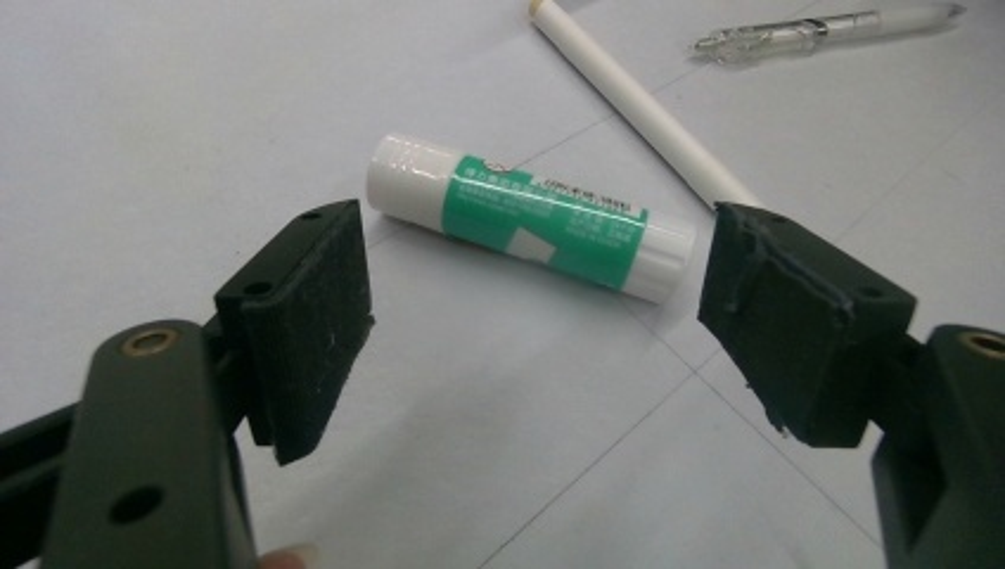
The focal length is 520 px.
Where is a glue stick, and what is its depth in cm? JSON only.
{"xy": [615, 243], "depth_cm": 14.2}
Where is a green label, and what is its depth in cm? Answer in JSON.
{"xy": [560, 226], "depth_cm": 14.4}
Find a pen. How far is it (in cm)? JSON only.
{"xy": [740, 43], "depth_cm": 23.6}
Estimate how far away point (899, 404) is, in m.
0.070
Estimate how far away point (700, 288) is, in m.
0.162
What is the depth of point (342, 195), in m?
0.176
